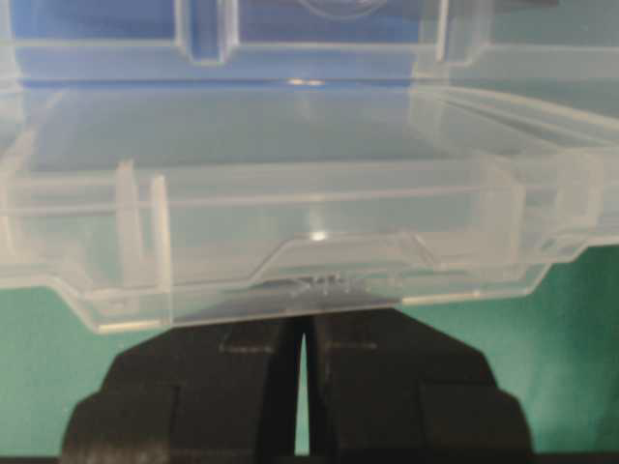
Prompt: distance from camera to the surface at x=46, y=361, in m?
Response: 0.288 m.

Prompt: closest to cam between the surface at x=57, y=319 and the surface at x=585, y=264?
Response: The surface at x=57, y=319.

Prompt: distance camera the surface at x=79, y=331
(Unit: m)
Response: 0.285 m.

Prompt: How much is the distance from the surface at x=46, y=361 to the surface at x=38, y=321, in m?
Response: 0.020 m.

